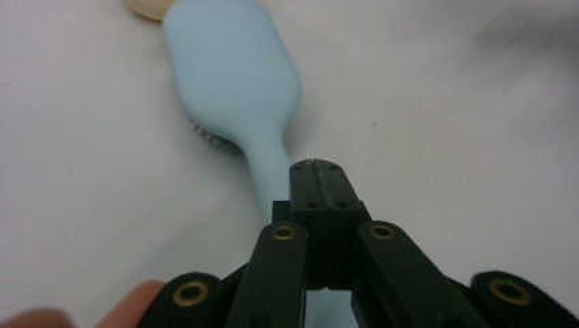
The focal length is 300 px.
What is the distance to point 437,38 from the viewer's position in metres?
0.278

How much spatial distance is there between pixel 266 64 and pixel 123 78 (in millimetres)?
113

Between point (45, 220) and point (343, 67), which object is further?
point (343, 67)

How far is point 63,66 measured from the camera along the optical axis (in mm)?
215

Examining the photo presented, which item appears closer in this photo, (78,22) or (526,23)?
(78,22)

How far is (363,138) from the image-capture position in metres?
0.204

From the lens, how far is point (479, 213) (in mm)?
182

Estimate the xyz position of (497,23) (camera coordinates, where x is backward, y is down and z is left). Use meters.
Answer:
(-0.303, -0.144, -0.214)

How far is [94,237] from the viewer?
6.03 inches

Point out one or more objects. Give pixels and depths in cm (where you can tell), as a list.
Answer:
- cup [146,7]
- brush [235,75]: 16.9 cm

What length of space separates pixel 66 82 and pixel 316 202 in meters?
0.217

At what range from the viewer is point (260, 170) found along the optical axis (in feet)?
0.488

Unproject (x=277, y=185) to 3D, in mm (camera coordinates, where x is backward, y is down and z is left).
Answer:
(-141, 10, 6)

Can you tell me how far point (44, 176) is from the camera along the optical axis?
16.8cm

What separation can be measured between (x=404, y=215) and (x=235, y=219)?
99 mm

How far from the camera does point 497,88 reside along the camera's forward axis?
247 mm

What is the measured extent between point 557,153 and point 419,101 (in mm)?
104

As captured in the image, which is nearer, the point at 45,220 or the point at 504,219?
the point at 45,220
